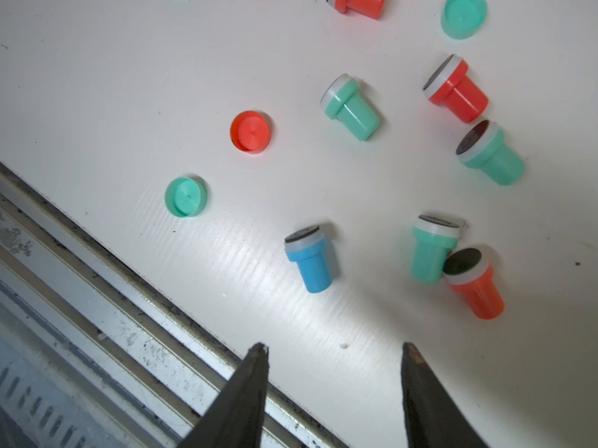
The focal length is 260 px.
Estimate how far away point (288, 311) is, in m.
0.179
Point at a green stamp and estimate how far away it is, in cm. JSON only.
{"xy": [432, 249], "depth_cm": 14.8}
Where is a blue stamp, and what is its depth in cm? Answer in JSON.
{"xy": [310, 260], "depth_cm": 15.8}
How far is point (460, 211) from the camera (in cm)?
17.1
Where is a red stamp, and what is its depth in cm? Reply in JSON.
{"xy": [474, 284], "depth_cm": 14.6}
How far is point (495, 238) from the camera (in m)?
0.168
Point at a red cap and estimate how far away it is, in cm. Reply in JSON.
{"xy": [250, 130], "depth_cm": 18.2}
